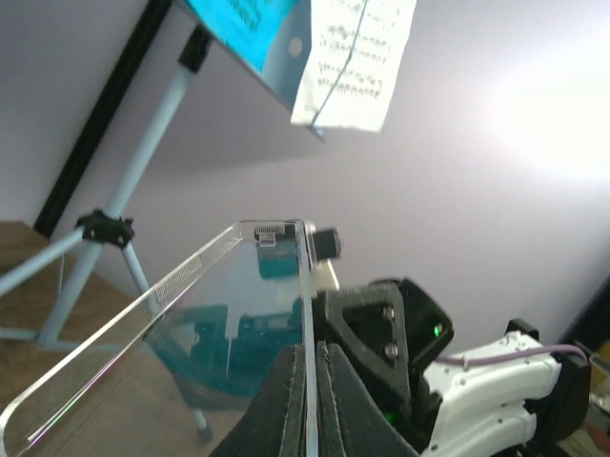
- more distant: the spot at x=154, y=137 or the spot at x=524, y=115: The spot at x=524, y=115.
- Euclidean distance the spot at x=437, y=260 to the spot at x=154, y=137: 53 centimeters.
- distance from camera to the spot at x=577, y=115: 66 centimeters.
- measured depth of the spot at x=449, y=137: 69 centimeters.
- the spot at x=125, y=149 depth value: 80 centimeters.
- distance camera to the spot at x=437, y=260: 71 centimeters.
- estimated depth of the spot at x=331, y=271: 27 centimeters.
